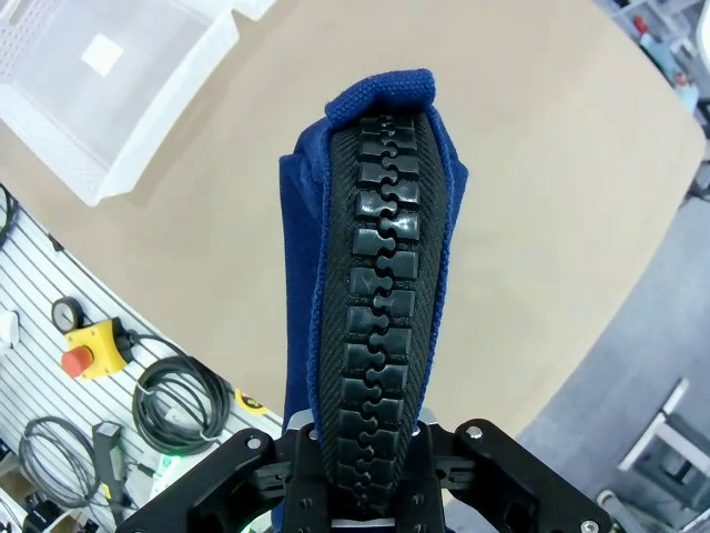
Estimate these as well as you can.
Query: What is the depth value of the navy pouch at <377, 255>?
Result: 77 mm.
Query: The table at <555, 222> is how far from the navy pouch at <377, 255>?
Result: 367 mm.
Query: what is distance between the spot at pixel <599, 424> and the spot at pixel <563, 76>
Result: 1582 mm.
